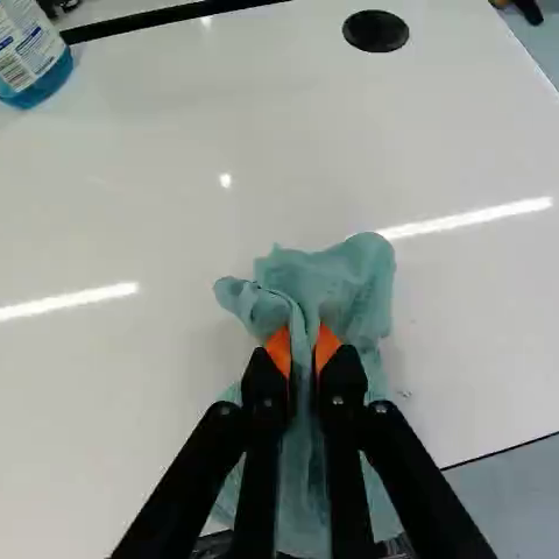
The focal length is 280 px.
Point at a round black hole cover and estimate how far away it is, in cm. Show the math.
Location: (374, 30)
Endpoints: (341, 31), (409, 31)
Size in pixels = 409 - 341 = 68 px
Actual size: about 9.2 cm
Depth = focal length * actual size / size in pixels = 280 * 9.2 / 68 = 37.9 cm
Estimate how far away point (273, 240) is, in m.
0.278
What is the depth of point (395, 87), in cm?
34.2
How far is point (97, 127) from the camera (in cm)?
32.4
